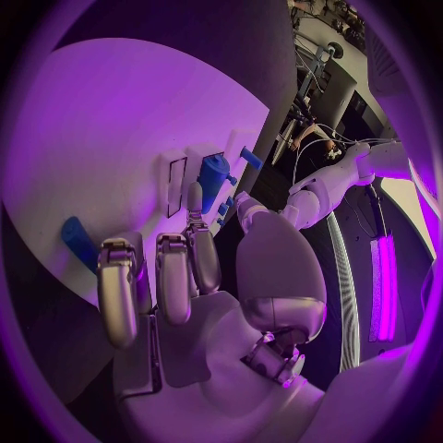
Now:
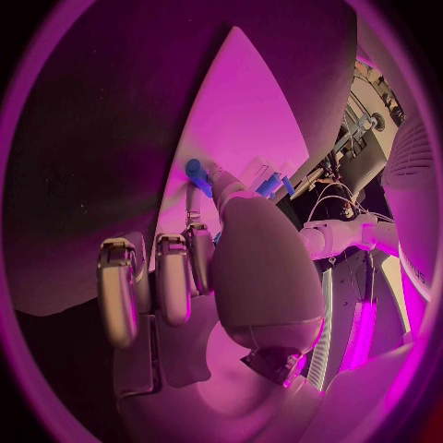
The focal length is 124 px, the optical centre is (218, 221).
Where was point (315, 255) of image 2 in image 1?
[312, 220]
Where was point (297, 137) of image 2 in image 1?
[229, 88]
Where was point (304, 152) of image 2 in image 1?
[257, 106]
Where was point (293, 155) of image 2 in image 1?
[241, 116]
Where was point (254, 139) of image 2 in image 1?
[124, 142]
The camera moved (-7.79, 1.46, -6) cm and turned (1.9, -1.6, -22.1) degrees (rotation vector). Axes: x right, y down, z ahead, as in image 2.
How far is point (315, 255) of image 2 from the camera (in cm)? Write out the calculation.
Match in image 1: (312, 220)
Lens distortion: too large to triangulate
Depth by eye ≈ 32.0 cm
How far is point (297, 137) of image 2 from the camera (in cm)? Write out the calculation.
Match in image 1: (229, 88)
Lens distortion: too large to triangulate
Depth by eye ≈ 16.9 cm
